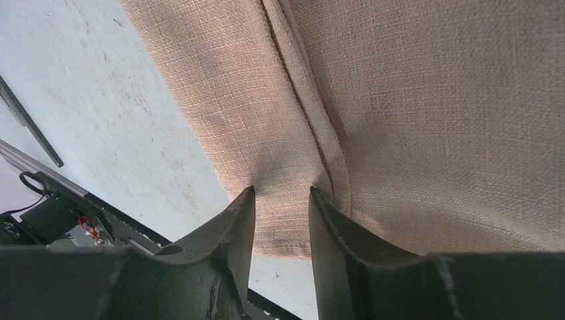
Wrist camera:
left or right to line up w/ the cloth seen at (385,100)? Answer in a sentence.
The side of the gripper that the cloth seen at (385,100) is on is the right.
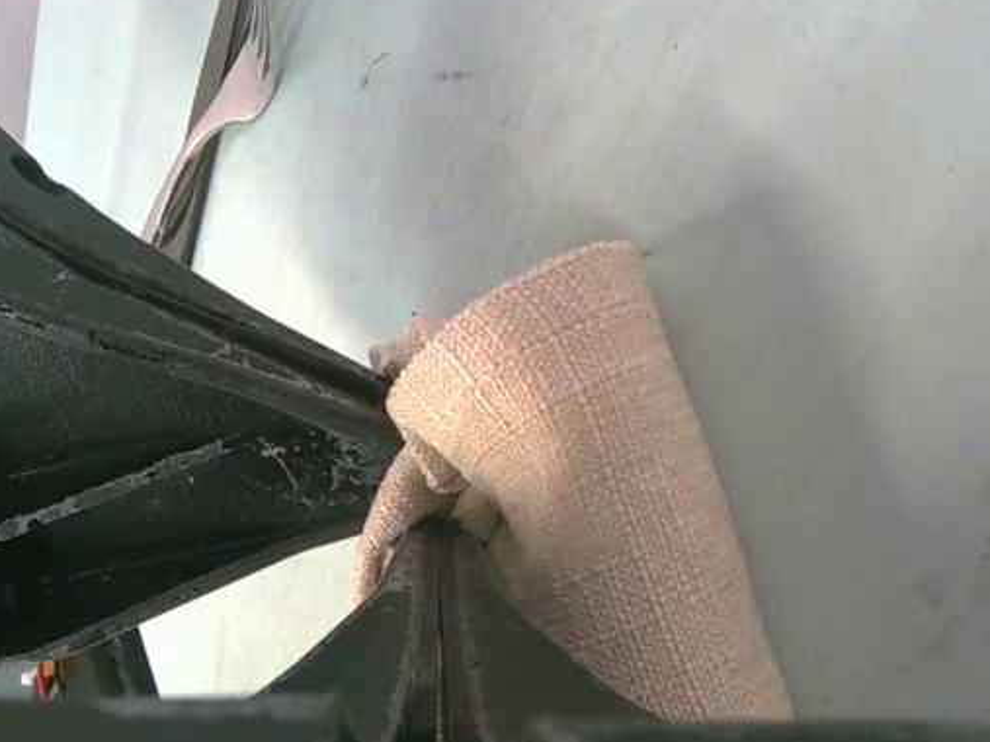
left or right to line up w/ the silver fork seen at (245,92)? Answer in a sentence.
The side of the gripper that the silver fork seen at (245,92) is on is the left.
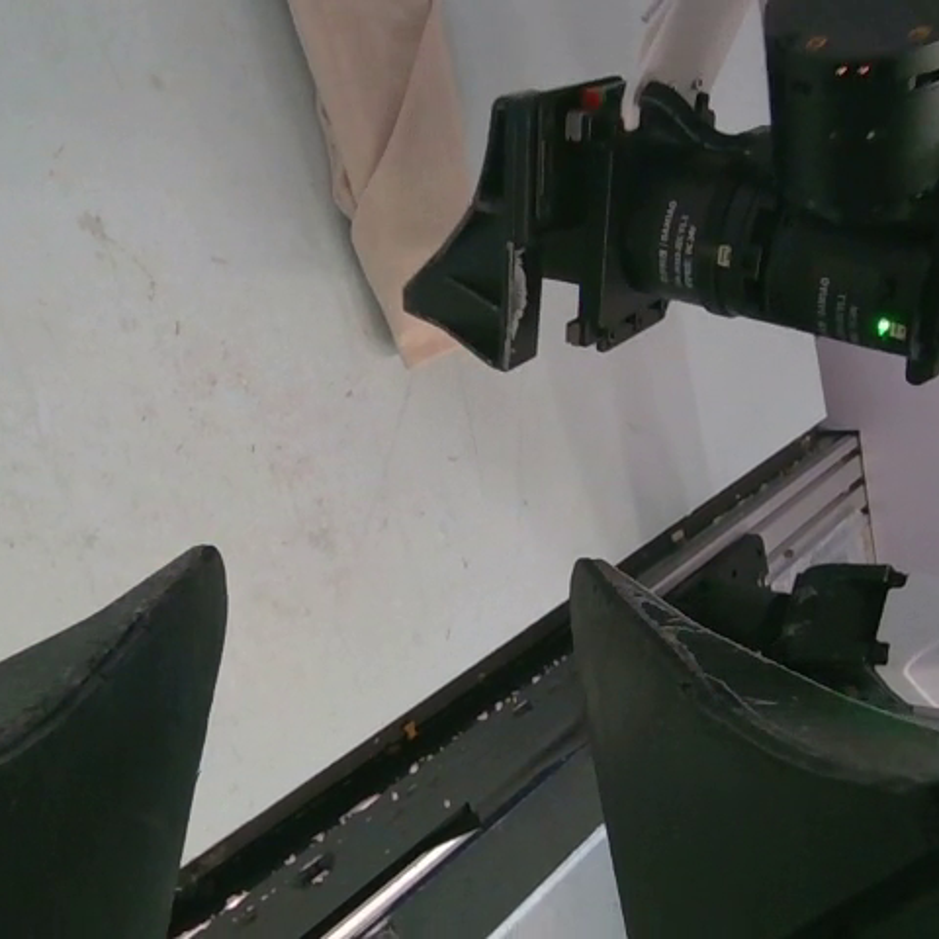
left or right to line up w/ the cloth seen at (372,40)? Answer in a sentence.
The side of the gripper that the cloth seen at (372,40) is on is the left.
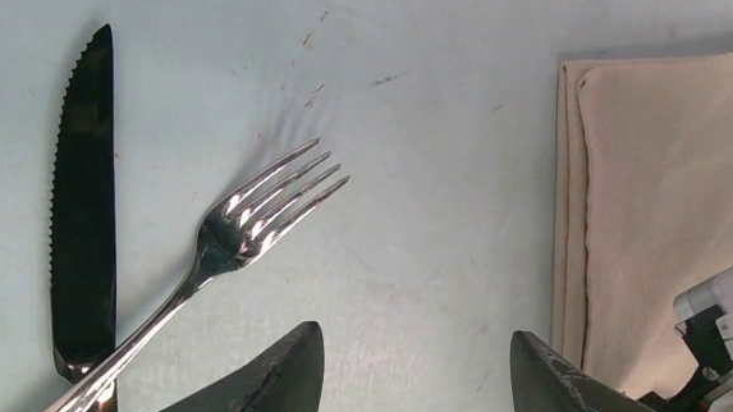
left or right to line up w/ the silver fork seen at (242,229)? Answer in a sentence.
The side of the gripper that the silver fork seen at (242,229) is on is the left.
